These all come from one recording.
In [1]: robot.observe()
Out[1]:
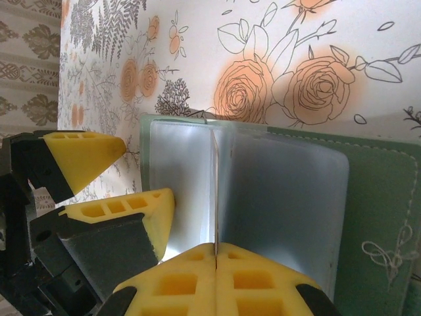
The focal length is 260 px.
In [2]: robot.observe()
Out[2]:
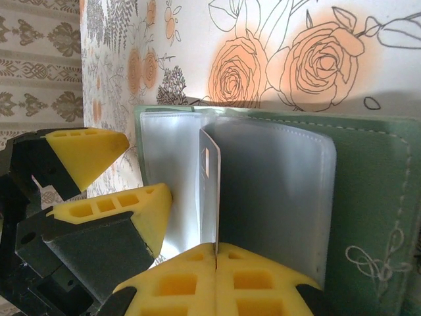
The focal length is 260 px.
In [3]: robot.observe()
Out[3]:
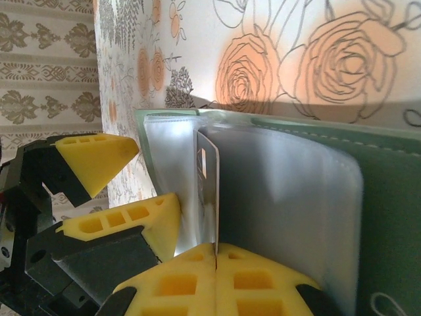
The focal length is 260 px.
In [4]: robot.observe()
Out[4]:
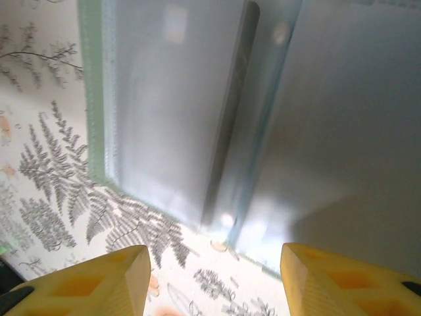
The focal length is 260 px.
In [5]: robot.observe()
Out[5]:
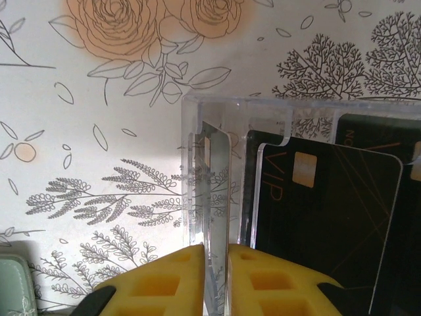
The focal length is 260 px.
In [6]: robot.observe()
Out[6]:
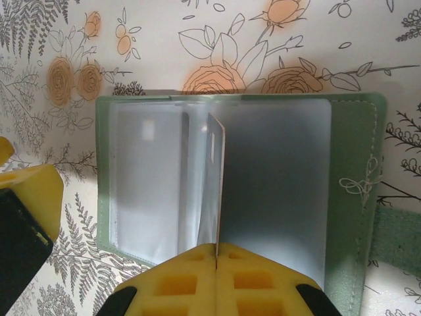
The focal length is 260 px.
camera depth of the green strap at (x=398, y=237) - 95 millimetres
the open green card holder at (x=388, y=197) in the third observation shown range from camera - 55 millimetres
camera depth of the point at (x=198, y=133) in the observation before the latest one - 126 millimetres
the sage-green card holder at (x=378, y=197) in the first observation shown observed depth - 79 millimetres
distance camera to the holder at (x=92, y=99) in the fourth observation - 124 millimetres
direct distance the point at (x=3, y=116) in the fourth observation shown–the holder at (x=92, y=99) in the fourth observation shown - 111 millimetres
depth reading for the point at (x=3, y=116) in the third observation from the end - 184 millimetres
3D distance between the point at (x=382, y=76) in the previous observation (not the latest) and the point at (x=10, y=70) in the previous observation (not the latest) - 176 millimetres
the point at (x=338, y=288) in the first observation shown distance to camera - 91 millimetres
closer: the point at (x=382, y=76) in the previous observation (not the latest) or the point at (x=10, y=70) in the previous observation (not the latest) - The point at (x=10, y=70) in the previous observation (not the latest)
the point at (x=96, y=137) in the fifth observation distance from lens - 121 millimetres
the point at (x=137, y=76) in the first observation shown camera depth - 223 millimetres
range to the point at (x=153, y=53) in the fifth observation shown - 115 millimetres
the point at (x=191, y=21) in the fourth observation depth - 83 millimetres
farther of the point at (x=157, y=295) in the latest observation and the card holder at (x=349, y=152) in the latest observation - The card holder at (x=349, y=152) in the latest observation
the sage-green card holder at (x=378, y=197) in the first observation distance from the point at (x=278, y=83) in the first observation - 60 millimetres
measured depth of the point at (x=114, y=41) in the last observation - 170 millimetres
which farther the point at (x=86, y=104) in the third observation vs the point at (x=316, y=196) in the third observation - The point at (x=86, y=104) in the third observation
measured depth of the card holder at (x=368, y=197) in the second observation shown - 66 millimetres
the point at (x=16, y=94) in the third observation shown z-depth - 521 millimetres
